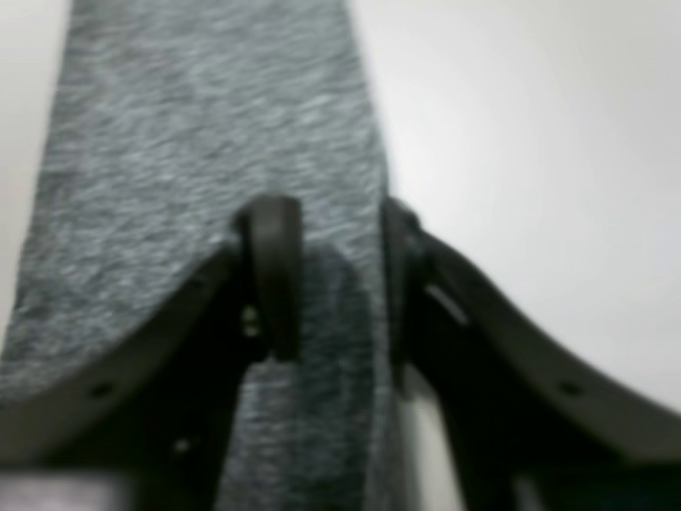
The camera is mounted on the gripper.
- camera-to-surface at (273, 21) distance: 0.142 m.
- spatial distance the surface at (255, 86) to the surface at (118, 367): 0.108 m.
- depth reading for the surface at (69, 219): 0.136 m.
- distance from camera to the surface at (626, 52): 0.124 m.
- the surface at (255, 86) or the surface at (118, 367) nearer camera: The surface at (118, 367).
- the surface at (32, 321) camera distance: 0.128 m.
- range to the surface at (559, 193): 0.119 m.
